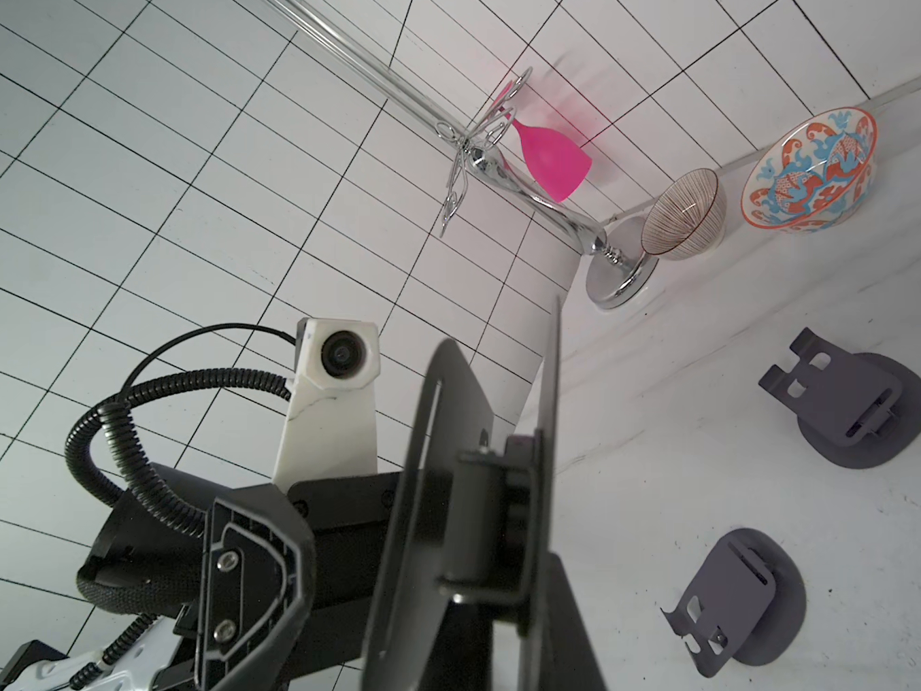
The longest visible dimension of the grey stand at pixel (741, 609) is ten centimetres.
The direct distance between the blue-and-orange bowl at pixel (809, 181) and the grey stand at pixel (741, 609) works out to thirty-eight centimetres.
Depth-wise, of the grey stand at pixel (741, 609) and the blue-and-orange bowl, the nearer is the grey stand.
